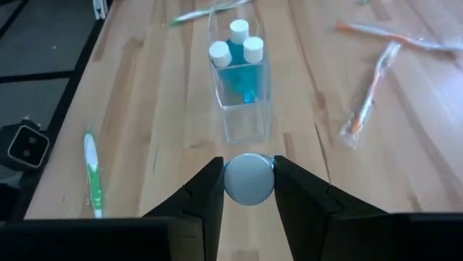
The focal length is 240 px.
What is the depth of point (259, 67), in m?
0.280
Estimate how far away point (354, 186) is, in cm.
26.4
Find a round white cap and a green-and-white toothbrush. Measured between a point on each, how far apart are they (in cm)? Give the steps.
Round white cap: pixel (239, 25), depth ~ 28.0 cm
Green-and-white toothbrush: pixel (92, 165), depth ~ 29.6 cm
Difference across the image ~ 25.0 cm
Depth difference = 29.6 - 28.0 = 1.6 cm
Distance = sqrt(difference across the image**2 + depth difference**2) = sqrt(25.0**2 + 1.6**2) = 25.1 cm
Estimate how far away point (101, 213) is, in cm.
27.1
